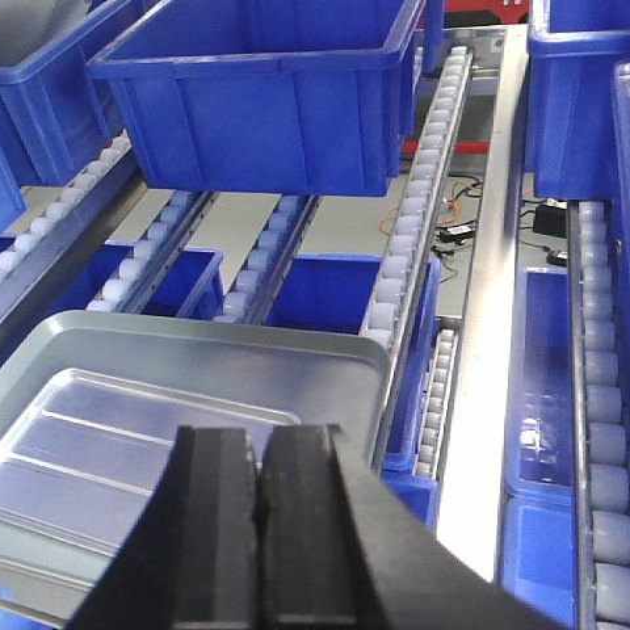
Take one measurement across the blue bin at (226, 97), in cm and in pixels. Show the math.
Physical size ≈ 35.1 cm
Opposite edges: (116, 97), (412, 97)
Apparent size = 412 - 116 = 296 px
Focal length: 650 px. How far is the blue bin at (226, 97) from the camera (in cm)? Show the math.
Depth = focal length × physical size / apparent size = 650 × 35.1 / 296 = 77.1 cm
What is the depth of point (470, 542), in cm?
39.4
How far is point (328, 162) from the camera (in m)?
0.730
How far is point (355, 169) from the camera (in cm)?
72.2
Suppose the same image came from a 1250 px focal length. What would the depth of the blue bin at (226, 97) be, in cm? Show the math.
Depth = focal length × physical size / apparent size = 1250 × 35.1 / 296 = 148.2 cm
